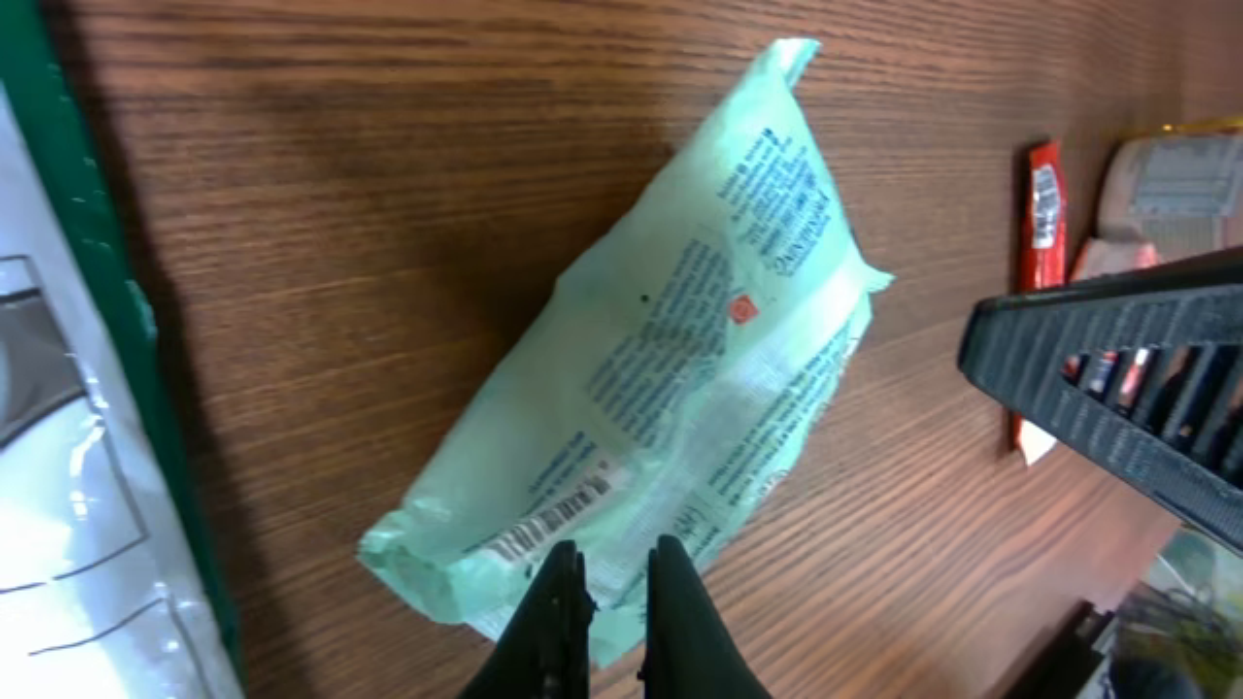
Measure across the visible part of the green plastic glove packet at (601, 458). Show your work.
Real size ≈ 11.2 cm
Edge pixels: (462, 622), (834, 187)
Apparent size = sqrt((834 - 462)^2 + (622 - 187)^2) = 572 px
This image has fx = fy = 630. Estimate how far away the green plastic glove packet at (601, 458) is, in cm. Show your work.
Depth = focal length * real size / apparent size = 630 * 11.2 / 572 = 12.3 cm
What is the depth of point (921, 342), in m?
0.232
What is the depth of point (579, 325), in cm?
11.5
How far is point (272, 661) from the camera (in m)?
0.114
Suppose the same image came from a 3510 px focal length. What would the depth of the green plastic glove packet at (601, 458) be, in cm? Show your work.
Depth = focal length * real size / apparent size = 3510 * 11.2 / 572 = 68.7 cm
